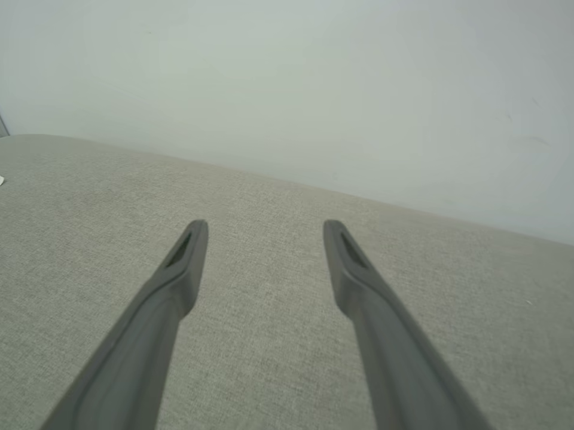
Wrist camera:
Between point 521,235 and point 371,192, the one lying at greater depth is point 371,192.
The distance between the lens and point 351,143 is 51.3 cm.
The vector from point 320,292 to point 424,224 has a length of 17.6 cm.
In this image, the depth of point 424,224 is roughly 35.2 cm.
Of the pair point 320,292 and point 34,47, the one farther out is point 34,47.
The actual distance between point 351,143 and point 521,235 is close to 27.0 cm.
The depth of point 3,374 is 17.2 cm.
A straight line from point 371,192 to point 3,374 would be 53.4 cm long.
